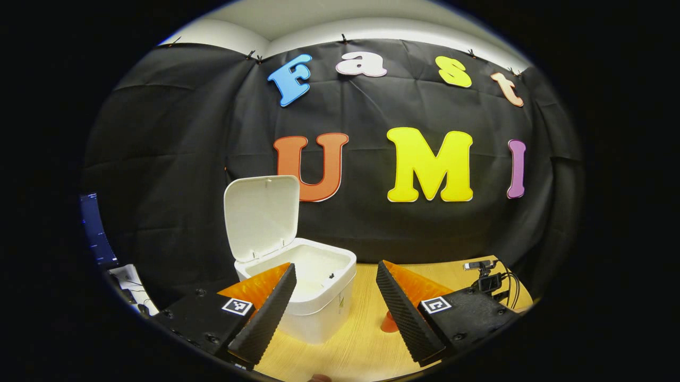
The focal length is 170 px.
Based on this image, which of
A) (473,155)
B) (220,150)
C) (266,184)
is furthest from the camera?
(220,150)

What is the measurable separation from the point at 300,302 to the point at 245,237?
169 millimetres

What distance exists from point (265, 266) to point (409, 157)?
552mm

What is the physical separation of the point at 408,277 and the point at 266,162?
67.9 cm

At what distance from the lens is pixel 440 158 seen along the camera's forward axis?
0.503 meters

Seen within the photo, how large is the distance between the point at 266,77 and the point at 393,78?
0.642m

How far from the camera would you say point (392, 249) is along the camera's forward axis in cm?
58.9

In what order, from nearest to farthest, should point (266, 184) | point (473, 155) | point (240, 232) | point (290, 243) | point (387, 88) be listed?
point (240, 232)
point (266, 184)
point (290, 243)
point (473, 155)
point (387, 88)

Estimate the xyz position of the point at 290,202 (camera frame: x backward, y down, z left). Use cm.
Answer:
(-37.1, 2.0, 11.0)

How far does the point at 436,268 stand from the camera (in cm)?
56.6

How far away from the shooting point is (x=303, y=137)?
24.14 inches

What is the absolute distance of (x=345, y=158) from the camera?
0.583m

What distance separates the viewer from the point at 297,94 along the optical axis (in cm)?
60.5

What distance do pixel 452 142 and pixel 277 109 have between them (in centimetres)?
73.5

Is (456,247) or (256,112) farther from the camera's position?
(256,112)

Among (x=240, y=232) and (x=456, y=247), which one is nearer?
(x=240, y=232)

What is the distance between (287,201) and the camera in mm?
363

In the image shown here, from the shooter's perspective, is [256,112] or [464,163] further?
[256,112]

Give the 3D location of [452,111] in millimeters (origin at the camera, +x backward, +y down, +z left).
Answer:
(-473, -372, -443)

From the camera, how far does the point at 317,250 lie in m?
0.389

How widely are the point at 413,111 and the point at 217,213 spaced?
37.01 inches

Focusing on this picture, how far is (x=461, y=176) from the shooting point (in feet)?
1.602

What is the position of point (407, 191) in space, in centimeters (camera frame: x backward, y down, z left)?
(-54.0, -1.3, -23.1)
